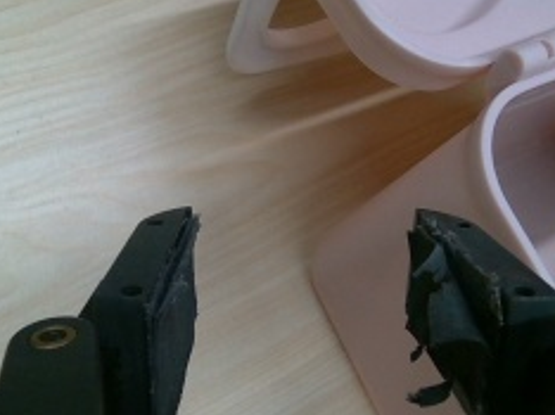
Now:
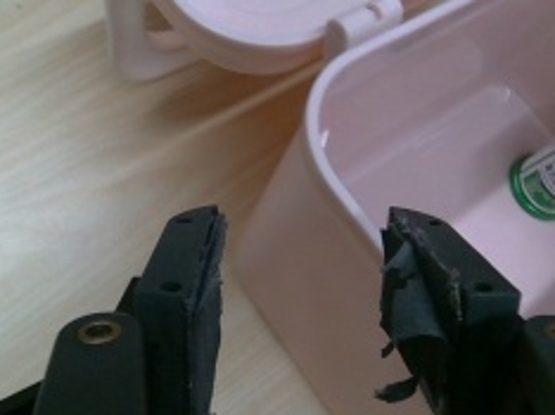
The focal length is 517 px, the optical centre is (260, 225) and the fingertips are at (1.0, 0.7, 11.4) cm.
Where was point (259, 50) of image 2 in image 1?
[426, 67]
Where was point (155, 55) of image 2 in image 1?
[264, 51]
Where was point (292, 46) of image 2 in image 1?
[455, 68]
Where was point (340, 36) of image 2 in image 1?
[514, 67]
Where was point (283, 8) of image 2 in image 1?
[433, 29]
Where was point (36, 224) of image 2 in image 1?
[124, 196]
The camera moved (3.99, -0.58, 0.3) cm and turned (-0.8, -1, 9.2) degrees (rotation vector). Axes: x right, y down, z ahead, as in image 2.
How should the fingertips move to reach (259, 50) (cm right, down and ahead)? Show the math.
Same point in image 1: (426, 67)
Lens distortion: small
Without the rotation = (426, 67) rotated by (0.8, 1, -9.2) degrees = (408, 33)
Shift in x = 408 − 259 = 149 px
Pixels from centre = 408 − 260 = 148 px
Depth = (focal length × move right − pixels from centre × move ahead) ÷ shift = (517 × 3.99 − 148 × 0.3) ÷ 149 = (2062.83 − 44.4) ÷ 149 = 2018.43 ÷ 149 = 13.5 cm
Right of the camera = (x − centre x) × depth ÷ focal length = (259 − 260) × 13.5 ÷ 517 = 0.0 cm
Down from the camera = (y − centre y) × depth ÷ focal length = (50 − 225) × 13.5 ÷ 517 = -4.6 cm
From the fingertips = (right, down, depth) − fingertips = (0.0, -4.6, 13.5) − (1.0, 0.7, 11.4) = (-1.0, -5.3, 2.1) cm
Would the fingertips close on that exact spot? no
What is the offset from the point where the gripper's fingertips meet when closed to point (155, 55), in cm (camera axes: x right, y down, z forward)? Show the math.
Same point in image 1: (264, 51)
Lens distortion: small
Without the rotation = (264, 51) rotated by (0.8, 1, -9.2) degrees = (244, 44)
Shift in x = 244 − 155 = 89 px
Pixels from centre = 244 − 260 = -16 px
Depth = (focal length × move right − pixels from centre × move ahead) ÷ shift = (517 × 3.99 − (-16) × 0.3) ÷ 89 = (2062.83 − (-4.8)) ÷ 89 = 2067.63 ÷ 89 = 23.2 cm
Right of the camera = (x − centre x) × depth ÷ focal length = (155 − 260) × 23.2 ÷ 517 = -4.7 cm
Down from the camera = (y − centre y) × depth ÷ focal length = (55 − 225) × 23.2 ÷ 517 = -7.6 cm
From the fingertips = (right, down, depth) − fingertips = (-4.7, -7.6, 23.2) − (1.0, 0.7, 11.4) = (-5.7, -8.3, 11.8) cm
Would the fingertips close on that exact spot? no
